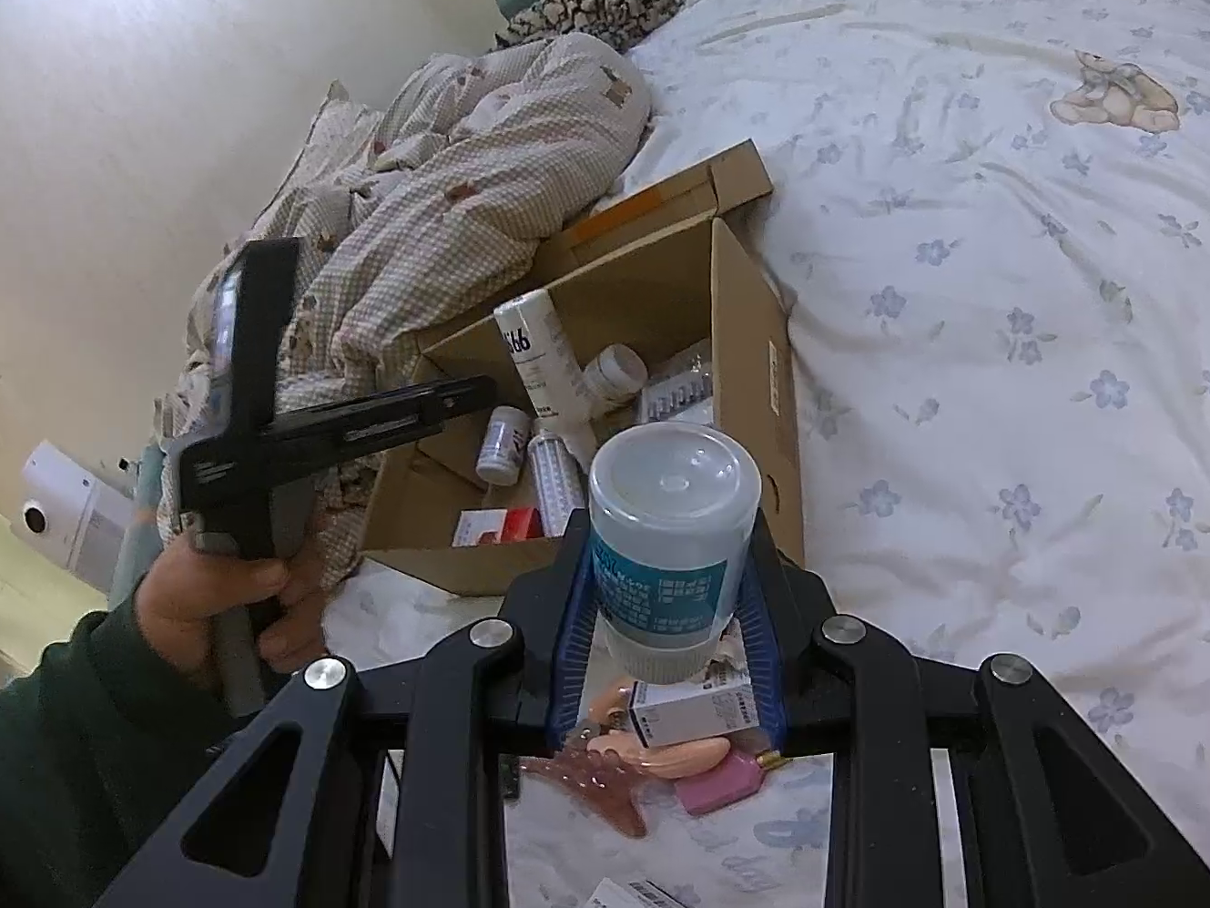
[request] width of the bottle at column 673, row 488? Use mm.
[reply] 28 mm
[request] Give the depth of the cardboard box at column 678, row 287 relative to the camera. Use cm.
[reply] 36.1 cm
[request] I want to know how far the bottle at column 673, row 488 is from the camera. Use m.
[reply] 0.095 m
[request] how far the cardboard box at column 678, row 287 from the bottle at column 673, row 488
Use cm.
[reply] 27.7 cm
